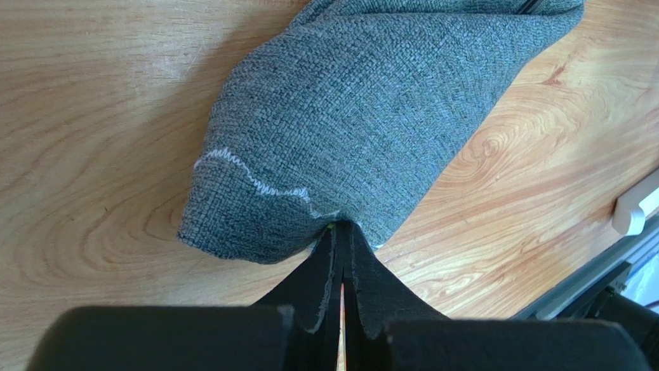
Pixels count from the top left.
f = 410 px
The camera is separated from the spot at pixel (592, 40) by 25cm.
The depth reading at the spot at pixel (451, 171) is 20cm.
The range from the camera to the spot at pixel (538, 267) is 34cm.
